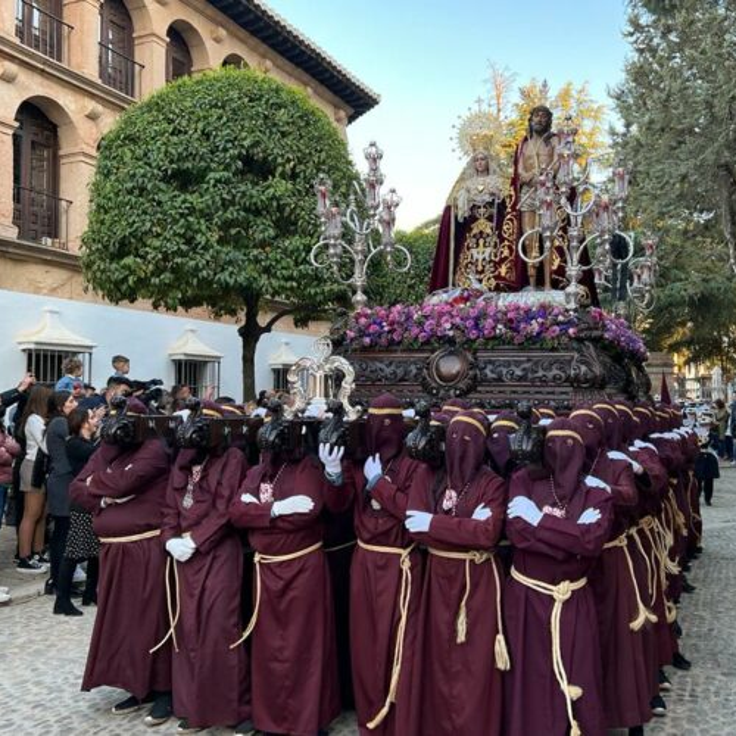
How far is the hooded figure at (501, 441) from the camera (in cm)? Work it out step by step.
Opposite edges: (504, 412), (500, 475)
Physical span ≈ 35.3 cm
Apparent span = √((504 - 500)² + (475 - 412)²) = 63 px
Focal length ≈ 810 px
Distance from the camera = focal length · physical span / apparent span = 810 · 35.3 / 63 = 453.9 cm
